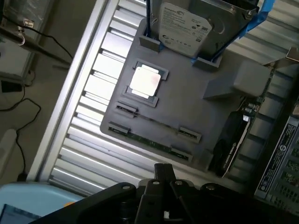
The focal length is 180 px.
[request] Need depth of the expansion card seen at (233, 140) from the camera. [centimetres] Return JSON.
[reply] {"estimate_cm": 23.8}
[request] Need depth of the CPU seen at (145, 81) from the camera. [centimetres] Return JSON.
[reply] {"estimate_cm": 29.5}
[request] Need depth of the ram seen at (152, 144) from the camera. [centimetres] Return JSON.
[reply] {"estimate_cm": 30.9}
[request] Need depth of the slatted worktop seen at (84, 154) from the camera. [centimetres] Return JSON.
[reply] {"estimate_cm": 32.3}
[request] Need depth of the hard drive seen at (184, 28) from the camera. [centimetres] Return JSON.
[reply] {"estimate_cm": 21.9}
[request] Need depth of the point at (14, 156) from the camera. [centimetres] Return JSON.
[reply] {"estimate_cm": 119.7}
